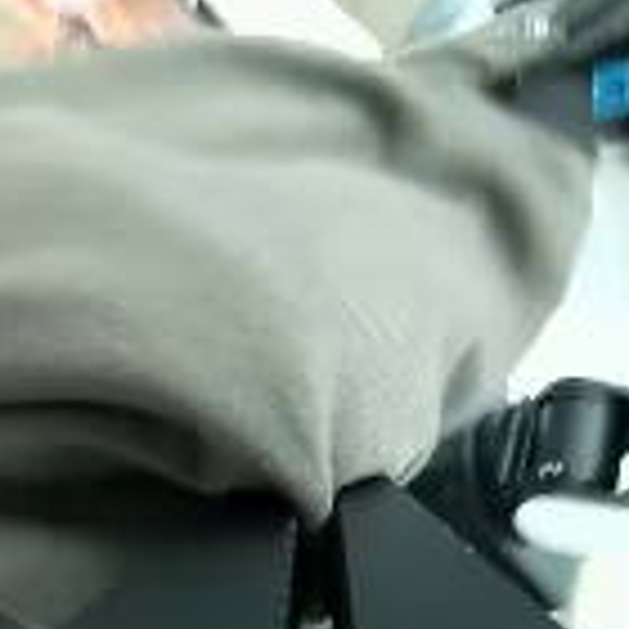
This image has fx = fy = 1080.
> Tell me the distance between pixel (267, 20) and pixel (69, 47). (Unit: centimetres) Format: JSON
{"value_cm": 17.8}
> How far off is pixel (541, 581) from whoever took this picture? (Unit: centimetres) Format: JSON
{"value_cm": 63.4}
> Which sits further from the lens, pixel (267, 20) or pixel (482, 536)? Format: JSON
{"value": "pixel (267, 20)"}
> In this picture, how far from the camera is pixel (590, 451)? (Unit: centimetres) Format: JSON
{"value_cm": 58.5}
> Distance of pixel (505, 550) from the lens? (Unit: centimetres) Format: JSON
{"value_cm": 61.9}
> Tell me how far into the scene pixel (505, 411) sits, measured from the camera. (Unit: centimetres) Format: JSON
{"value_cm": 63.6}
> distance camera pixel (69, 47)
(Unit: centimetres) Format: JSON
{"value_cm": 58.0}
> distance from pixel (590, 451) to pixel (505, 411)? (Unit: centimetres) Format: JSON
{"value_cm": 6.6}
